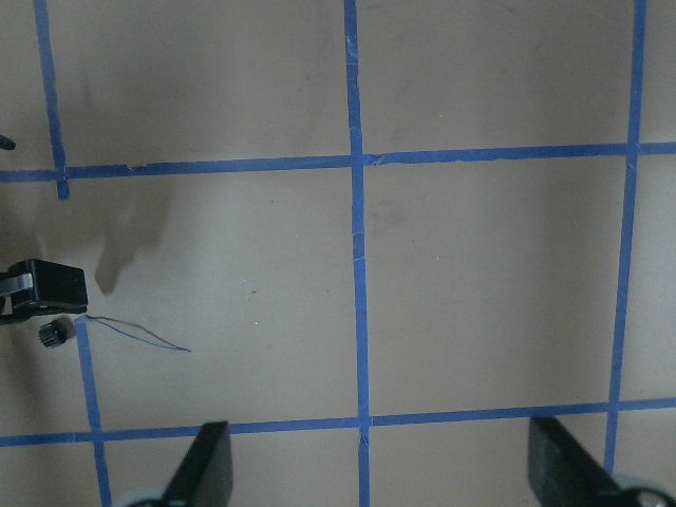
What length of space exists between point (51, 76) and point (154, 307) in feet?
0.673

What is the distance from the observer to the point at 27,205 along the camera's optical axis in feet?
1.344

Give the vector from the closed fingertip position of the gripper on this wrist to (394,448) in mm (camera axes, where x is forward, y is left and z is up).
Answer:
(306, -40, -127)

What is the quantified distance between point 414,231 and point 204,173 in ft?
0.607

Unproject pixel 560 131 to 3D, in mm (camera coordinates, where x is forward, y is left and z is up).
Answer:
(415, -186, 103)

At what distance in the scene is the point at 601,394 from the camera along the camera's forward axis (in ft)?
1.524

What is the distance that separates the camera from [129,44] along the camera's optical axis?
1.275 ft

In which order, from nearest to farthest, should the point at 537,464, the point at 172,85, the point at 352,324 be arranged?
1. the point at 537,464
2. the point at 172,85
3. the point at 352,324

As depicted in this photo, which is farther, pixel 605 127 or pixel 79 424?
pixel 79 424

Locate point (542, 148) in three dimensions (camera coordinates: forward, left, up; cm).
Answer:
(41.7, -17.2, 8.9)

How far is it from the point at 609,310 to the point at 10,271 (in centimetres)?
47.7

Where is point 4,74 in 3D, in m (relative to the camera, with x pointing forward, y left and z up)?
(0.389, 0.268, 0.143)

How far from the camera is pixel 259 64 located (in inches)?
15.57

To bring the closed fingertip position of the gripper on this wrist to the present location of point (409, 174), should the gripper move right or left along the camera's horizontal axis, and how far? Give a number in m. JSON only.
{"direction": "right", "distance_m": 0.047}

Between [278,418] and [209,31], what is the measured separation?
34.0 cm

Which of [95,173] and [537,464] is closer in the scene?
[537,464]

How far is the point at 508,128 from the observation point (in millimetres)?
413

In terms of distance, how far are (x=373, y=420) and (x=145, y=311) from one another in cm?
23.0

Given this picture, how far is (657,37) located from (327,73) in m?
0.275

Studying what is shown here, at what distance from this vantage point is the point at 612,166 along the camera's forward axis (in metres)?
0.423

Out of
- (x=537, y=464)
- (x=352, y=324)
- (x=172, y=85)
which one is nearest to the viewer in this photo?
(x=537, y=464)

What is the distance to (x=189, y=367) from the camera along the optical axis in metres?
0.443

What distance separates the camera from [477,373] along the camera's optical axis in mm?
455

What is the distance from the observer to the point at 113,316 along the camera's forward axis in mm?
431

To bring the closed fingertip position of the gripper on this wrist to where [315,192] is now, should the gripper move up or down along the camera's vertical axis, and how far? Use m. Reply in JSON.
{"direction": "up", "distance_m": 0.109}

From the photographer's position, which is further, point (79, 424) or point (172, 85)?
point (79, 424)

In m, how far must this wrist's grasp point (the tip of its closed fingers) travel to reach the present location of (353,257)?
0.274
